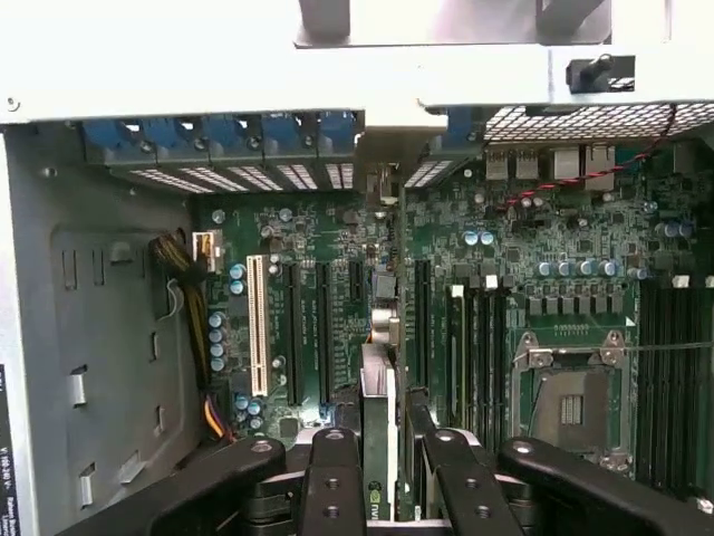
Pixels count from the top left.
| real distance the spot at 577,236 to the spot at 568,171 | 5.0 centimetres |
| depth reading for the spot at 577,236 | 27.4 centimetres |
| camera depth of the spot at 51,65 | 12.1 centimetres |
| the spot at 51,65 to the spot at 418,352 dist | 22.6 centimetres |
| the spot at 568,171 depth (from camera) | 24.3 centimetres |
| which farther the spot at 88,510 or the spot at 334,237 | the spot at 334,237 |
